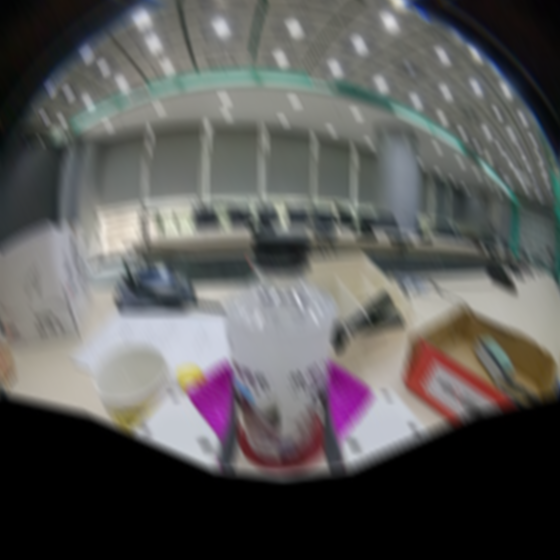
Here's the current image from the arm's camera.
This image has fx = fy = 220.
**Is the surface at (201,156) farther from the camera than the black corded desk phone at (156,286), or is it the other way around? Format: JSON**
{"value": "surface at (201,156)"}

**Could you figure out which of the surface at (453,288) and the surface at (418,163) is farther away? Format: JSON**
{"value": "surface at (418,163)"}

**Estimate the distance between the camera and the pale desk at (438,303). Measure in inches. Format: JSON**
{"value_in": 19.1}

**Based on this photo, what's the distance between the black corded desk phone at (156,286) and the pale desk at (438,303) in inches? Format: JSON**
{"value_in": 28.9}

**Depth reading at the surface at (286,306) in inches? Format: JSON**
{"value_in": 3.9}

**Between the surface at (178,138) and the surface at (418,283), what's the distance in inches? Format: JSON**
{"value_in": 207.5}

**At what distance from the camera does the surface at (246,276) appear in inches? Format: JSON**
{"value_in": 69.4}

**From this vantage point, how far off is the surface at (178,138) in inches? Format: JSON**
{"value_in": 148.1}

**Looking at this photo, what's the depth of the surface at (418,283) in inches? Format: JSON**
{"value_in": 23.5}

